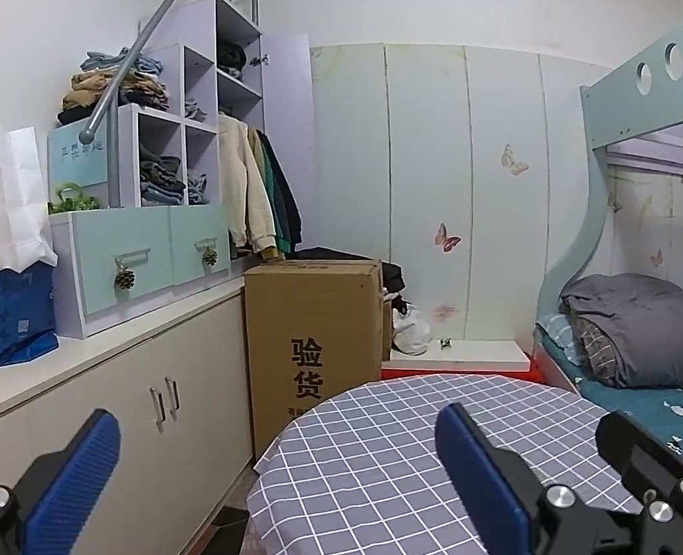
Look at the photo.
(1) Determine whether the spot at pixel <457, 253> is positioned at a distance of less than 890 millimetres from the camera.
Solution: no
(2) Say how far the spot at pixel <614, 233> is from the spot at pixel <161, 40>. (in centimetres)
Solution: 229.0 centimetres
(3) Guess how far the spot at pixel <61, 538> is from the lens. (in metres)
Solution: 0.060 metres
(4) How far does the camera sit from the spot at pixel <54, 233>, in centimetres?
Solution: 75.6 centimetres
